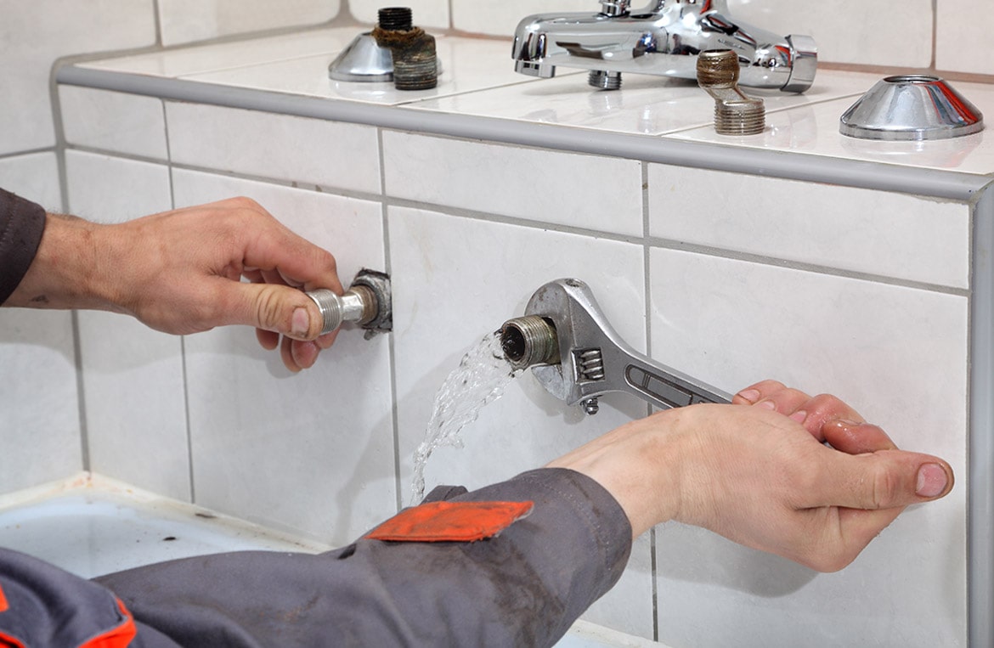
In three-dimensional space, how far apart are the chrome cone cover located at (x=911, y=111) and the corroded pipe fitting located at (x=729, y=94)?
around 93 mm
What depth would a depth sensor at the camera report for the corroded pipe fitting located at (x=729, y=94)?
around 987 mm
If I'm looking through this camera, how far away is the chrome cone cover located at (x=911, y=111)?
around 952 mm
